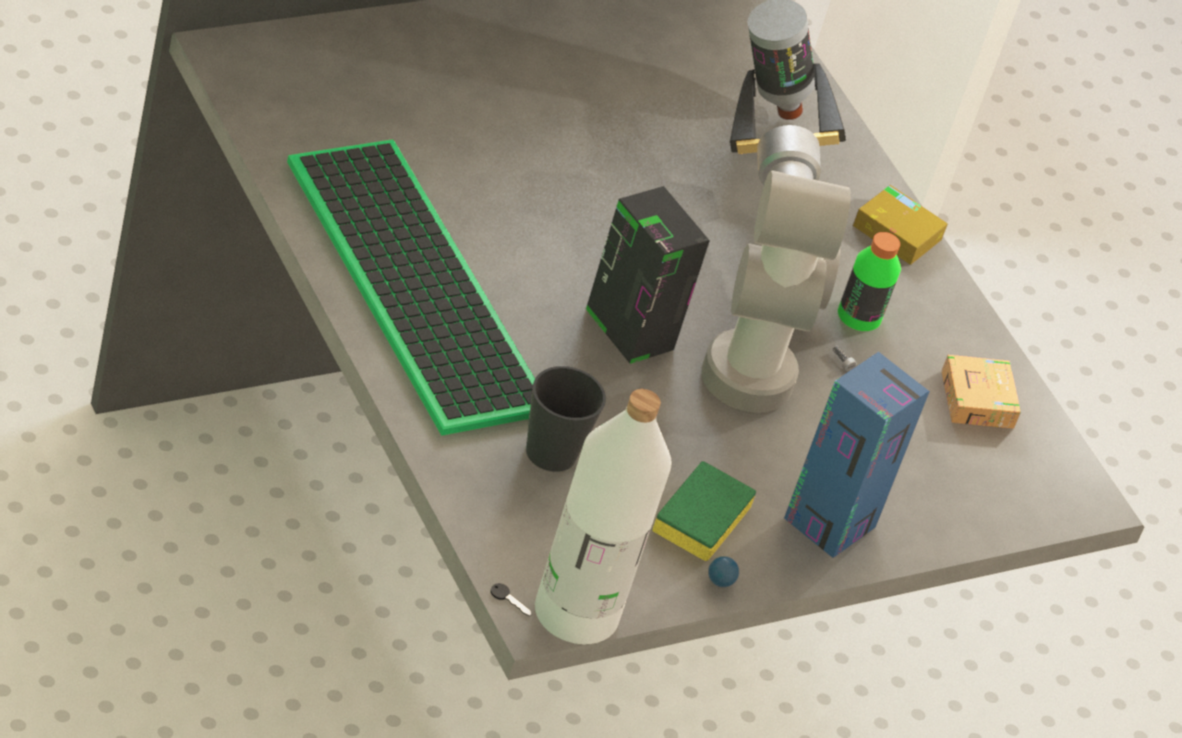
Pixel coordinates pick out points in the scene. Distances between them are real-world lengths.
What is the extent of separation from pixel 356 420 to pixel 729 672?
1.941ft

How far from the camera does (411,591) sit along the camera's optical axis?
4.680 m

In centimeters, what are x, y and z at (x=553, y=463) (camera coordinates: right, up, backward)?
(-3.9, -9.9, -396.7)

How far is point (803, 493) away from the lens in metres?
3.964

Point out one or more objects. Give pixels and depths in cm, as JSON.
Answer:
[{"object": "ball", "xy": [723, 571], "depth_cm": 389.1}, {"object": "box", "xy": [856, 454], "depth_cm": 388.4}]

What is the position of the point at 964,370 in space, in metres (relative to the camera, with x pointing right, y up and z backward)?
(0.414, -0.002, -4.190)

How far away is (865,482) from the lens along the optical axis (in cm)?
390.5

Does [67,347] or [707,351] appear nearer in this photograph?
[707,351]

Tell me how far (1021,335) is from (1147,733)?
712mm

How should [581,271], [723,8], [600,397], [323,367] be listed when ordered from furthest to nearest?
1. [323,367]
2. [723,8]
3. [581,271]
4. [600,397]

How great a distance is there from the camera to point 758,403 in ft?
13.431

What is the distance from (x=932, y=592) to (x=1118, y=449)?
427 mm

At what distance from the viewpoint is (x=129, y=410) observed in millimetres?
4794

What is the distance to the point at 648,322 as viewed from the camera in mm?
4082

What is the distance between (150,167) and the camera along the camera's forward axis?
14.738 feet

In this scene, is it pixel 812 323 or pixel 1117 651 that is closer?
pixel 812 323

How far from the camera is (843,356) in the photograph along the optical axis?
4.188m

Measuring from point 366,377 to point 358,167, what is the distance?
1.033ft
